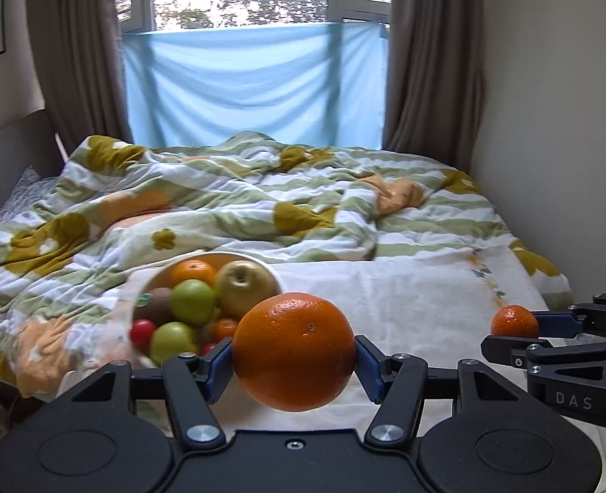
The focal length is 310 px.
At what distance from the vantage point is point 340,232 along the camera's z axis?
2.330 ft

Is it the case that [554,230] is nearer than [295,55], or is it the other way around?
[554,230]

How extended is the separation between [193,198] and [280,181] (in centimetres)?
30.9

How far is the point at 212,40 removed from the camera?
1191 mm

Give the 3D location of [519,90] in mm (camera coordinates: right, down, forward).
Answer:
(820, -612, 864)

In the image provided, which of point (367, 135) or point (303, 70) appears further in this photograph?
point (367, 135)

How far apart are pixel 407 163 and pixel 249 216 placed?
74.5 centimetres

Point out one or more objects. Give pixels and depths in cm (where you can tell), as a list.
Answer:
- yellow apple (245, 287): 33.2 cm
- cream bowl (275, 275)
- mandarin (515, 321): 17.3 cm

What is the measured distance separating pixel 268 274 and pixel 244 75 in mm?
1286

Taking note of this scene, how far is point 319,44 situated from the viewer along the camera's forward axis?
124.5 centimetres

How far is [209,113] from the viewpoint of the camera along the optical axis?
4.638 ft

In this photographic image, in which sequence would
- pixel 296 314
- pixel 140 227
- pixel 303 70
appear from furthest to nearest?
pixel 303 70 → pixel 140 227 → pixel 296 314

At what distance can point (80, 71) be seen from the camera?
38.74 inches

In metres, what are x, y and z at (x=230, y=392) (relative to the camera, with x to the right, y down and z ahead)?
(-0.075, 0.149, 0.290)

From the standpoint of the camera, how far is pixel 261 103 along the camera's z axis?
4.614 ft

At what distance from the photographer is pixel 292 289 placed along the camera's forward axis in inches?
16.08

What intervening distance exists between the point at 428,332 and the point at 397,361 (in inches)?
11.35

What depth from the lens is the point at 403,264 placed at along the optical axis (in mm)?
464
